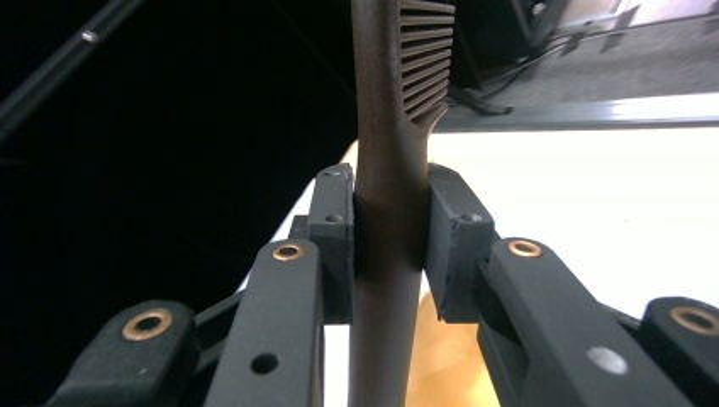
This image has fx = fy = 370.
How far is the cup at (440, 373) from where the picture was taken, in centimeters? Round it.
About 21 cm
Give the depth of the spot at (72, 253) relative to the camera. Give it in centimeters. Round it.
About 98 cm
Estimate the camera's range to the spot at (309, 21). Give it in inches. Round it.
About 49 in
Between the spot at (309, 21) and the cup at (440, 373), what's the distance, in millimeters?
About 1259 mm
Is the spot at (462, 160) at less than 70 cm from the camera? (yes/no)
Yes
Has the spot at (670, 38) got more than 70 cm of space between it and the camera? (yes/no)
Yes
